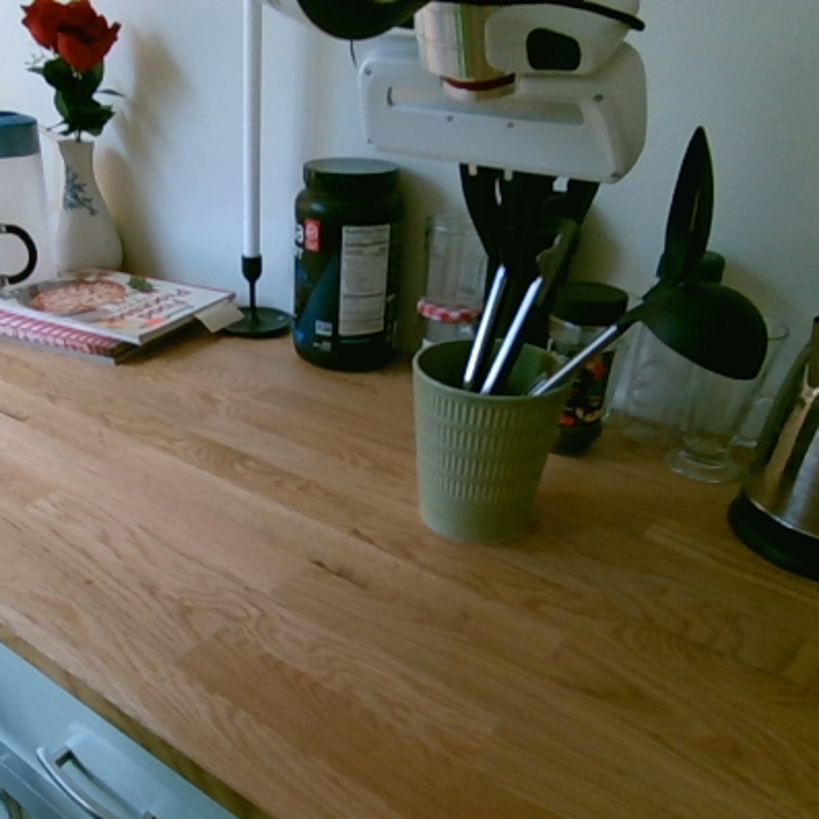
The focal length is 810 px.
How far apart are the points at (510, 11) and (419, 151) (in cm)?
13.4
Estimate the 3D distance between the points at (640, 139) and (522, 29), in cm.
10.6
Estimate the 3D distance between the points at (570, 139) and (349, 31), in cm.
16.8
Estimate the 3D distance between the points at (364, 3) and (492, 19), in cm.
9.8
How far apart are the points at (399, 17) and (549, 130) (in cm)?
14.1
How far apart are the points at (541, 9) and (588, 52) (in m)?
0.039
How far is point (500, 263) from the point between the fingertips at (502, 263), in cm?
1.6
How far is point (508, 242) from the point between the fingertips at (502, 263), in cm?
3.4
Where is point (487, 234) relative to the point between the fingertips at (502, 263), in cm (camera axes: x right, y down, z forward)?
-1.8, -1.4, -2.8
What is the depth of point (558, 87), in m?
0.480
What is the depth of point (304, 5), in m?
0.415
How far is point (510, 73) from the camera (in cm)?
48.2
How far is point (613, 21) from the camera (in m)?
0.455
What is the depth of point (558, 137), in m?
0.514
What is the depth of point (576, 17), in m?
0.456
